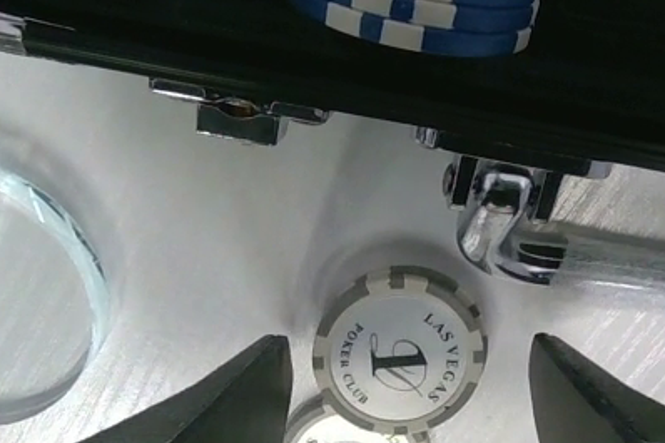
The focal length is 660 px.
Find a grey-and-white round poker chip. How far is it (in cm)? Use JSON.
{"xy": [400, 346], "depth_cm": 15.7}
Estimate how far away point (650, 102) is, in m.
0.102
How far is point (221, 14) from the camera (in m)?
0.094
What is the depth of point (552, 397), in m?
0.127
